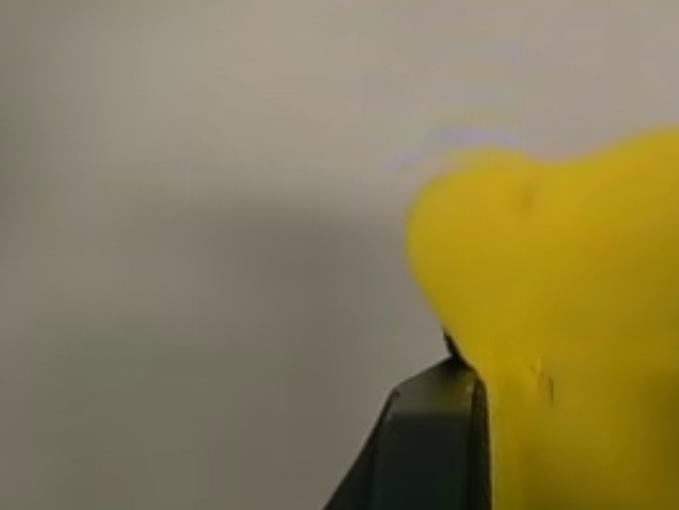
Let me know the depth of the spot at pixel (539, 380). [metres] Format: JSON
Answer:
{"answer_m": 0.091}
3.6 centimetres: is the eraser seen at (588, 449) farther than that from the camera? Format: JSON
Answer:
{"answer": true}
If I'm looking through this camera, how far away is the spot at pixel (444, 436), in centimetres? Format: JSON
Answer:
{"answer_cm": 7.6}
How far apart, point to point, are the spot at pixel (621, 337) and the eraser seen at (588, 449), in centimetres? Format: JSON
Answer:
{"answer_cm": 1.1}
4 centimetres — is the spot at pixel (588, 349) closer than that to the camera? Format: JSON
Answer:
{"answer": false}
